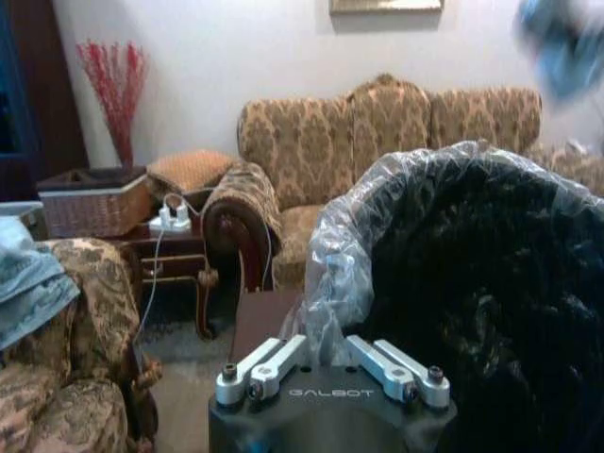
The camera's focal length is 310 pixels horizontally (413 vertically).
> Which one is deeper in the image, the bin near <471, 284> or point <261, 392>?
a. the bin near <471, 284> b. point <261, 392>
a. the bin near <471, 284>
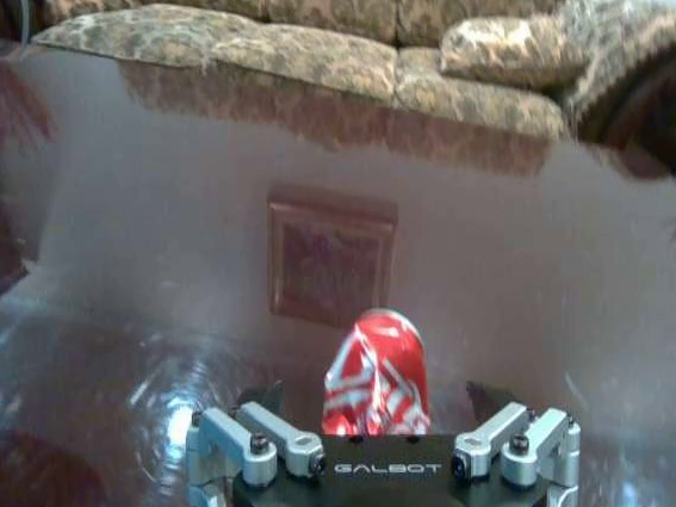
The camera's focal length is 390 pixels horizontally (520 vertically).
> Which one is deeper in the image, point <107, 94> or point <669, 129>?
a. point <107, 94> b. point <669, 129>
b. point <669, 129>
